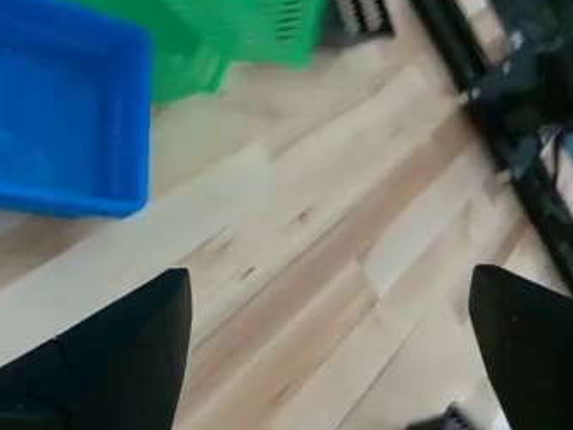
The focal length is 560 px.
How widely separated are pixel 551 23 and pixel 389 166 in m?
2.728

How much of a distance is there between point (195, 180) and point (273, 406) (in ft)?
0.570

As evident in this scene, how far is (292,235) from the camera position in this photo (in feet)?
1.512

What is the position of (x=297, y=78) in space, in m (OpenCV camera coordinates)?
(0.010, -0.126, 0.514)

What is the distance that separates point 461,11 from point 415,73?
145 mm

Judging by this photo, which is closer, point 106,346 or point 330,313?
point 106,346

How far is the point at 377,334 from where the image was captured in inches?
19.44

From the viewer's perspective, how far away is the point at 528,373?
8.7 centimetres

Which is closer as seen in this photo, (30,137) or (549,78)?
(30,137)

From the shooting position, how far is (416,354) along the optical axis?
0.519 m

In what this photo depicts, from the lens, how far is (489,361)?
0.100 m

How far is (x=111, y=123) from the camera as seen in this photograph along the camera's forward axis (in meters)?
0.339

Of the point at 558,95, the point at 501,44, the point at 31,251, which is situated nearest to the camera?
the point at 31,251

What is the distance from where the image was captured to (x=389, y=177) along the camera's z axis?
0.562 m

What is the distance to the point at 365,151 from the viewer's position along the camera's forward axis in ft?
1.800

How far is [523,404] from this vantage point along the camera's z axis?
0.088 metres

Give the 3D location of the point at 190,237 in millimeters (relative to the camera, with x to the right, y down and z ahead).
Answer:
(-68, 16, 399)

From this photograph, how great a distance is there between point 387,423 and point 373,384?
3.5 centimetres

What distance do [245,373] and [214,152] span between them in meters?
0.166

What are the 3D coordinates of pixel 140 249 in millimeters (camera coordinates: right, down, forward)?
(-97, 23, 373)

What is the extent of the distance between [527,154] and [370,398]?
0.398m

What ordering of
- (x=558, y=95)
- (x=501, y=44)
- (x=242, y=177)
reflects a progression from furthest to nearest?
(x=501, y=44), (x=558, y=95), (x=242, y=177)

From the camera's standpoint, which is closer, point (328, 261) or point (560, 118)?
point (328, 261)
